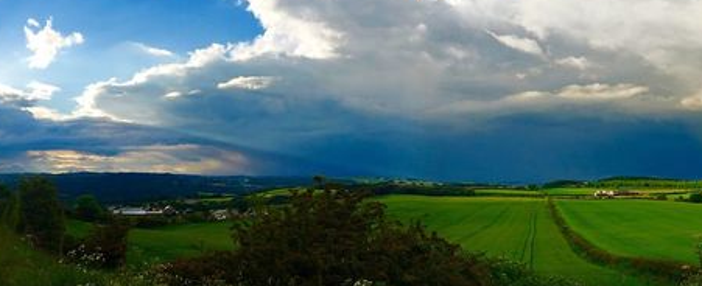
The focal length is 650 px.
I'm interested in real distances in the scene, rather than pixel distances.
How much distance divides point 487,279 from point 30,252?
27428 millimetres

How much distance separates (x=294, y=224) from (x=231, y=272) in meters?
2.77

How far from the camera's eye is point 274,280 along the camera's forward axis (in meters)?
21.1

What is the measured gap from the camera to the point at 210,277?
2230cm

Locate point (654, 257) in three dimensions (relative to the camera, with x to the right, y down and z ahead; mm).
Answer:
(23478, 8862, 49713)

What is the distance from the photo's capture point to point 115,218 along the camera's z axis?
120 feet

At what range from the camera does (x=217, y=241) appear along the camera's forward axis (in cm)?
5731

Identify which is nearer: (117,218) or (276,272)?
(276,272)

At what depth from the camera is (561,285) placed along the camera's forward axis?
31915mm

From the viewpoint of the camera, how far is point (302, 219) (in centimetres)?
2243

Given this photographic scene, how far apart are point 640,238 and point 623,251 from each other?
374 inches

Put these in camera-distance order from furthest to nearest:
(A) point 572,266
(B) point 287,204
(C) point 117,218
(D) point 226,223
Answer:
(D) point 226,223
(A) point 572,266
(C) point 117,218
(B) point 287,204

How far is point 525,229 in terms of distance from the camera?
261 feet

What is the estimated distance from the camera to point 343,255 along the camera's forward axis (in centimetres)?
2150

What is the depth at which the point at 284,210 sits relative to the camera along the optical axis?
2355cm

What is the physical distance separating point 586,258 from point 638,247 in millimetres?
4569

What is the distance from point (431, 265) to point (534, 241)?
157 feet

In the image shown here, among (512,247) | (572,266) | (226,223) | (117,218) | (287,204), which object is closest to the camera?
(287,204)

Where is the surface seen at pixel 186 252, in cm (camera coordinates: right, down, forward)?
(-1161, 772, 4498)

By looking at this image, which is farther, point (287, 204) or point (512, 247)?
point (512, 247)

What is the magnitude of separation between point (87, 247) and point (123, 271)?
20.3 m

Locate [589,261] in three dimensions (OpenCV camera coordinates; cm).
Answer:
(2036, 1019, 5489)

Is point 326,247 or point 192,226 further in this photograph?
point 192,226
